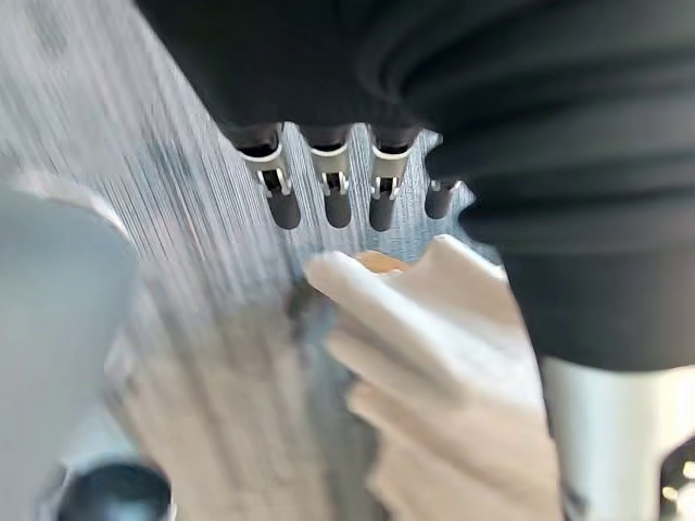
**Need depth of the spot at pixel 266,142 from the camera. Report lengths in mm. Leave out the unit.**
119

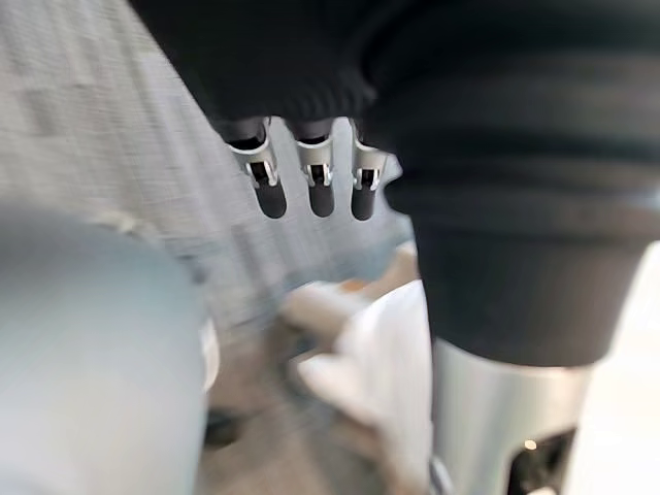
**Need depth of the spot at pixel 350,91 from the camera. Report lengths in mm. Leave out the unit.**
69

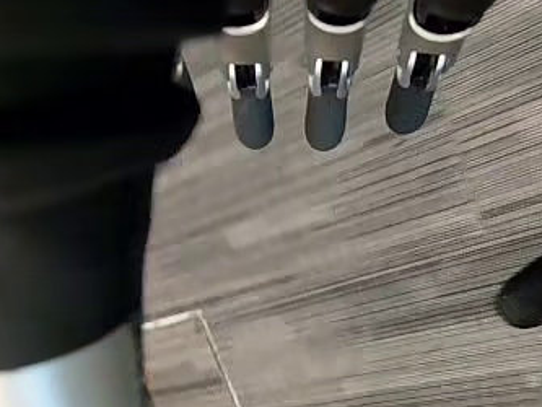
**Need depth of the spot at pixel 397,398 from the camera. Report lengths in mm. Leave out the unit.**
691

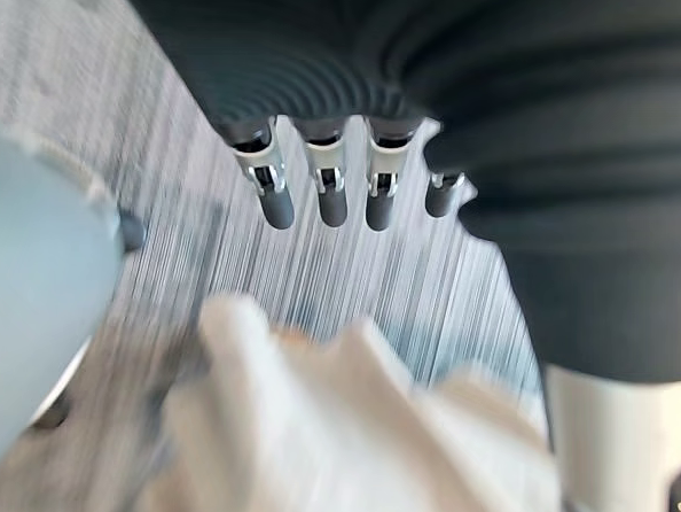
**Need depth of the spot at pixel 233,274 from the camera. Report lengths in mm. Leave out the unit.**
591

